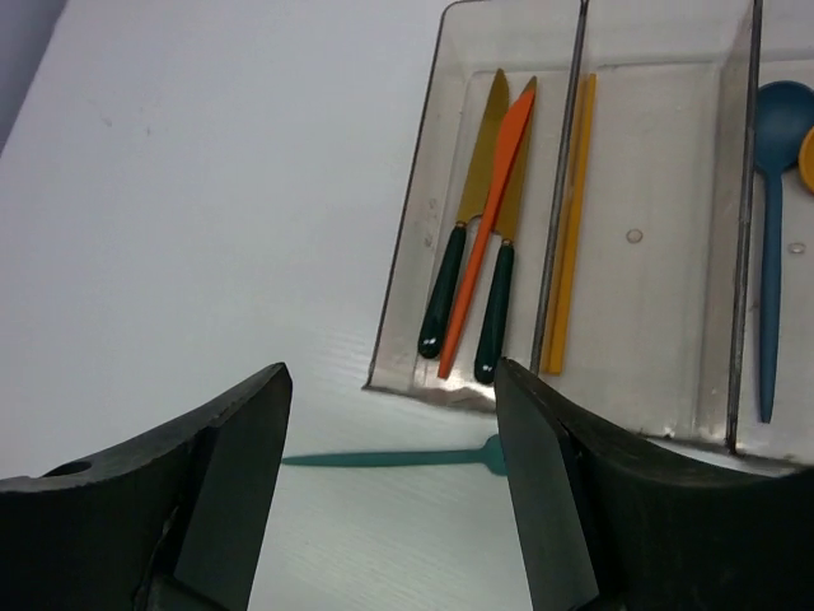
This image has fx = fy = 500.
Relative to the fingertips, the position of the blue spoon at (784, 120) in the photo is higher.
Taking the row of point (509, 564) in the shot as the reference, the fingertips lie above it.
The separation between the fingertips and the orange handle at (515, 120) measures 23 cm.
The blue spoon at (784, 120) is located 26 cm from the end effector's fingertips.
